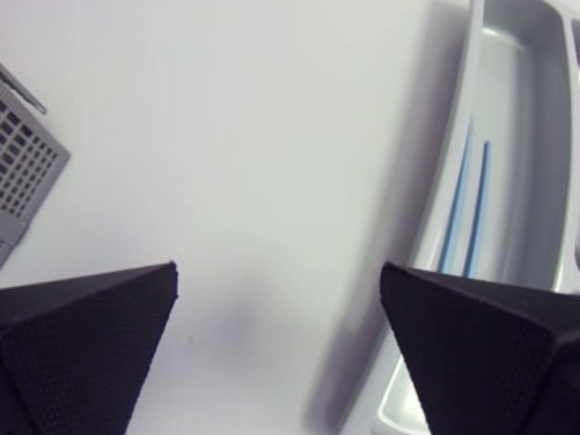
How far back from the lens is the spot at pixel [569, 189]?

about 172 mm

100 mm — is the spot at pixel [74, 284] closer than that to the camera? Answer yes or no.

yes

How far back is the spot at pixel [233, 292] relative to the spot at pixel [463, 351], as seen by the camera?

about 143 mm

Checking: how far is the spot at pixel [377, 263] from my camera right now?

about 213 mm

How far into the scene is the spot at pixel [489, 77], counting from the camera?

about 254 mm

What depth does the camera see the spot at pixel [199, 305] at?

about 207 mm

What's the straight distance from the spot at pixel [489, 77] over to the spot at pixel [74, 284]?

about 306 mm

